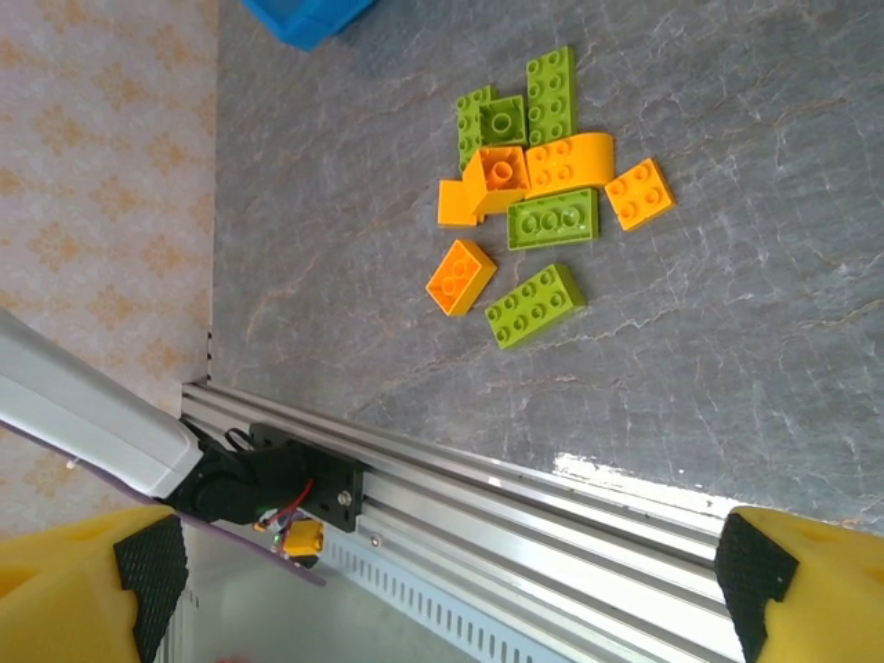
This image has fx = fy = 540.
Query: Tell me the actual length of the green brick at (547, 297).
Result: 2.6 inches
Query: Please, the length of the orange brick at (464, 272)?
Result: 2.1 inches
Query: Estimate the distance between the camera and the lime-green brick at (550, 72).
Result: 14.1 inches
Query: For the orange brick at (464, 272), is its width over 0.61 inches?
Result: yep
Query: Does the green brick at (547, 297) have a width larger than 2.5 inches?
Result: nope
Query: How broad is the lime-green brick at (550, 72)?
Result: 1.2 inches
Query: The lime-green brick at (550, 72) and the green brick at (547, 297): distance?
Result: 5.9 inches
Query: What's the z-distance of the orange brick at (464, 272) from the camera?
Result: 15.4 inches
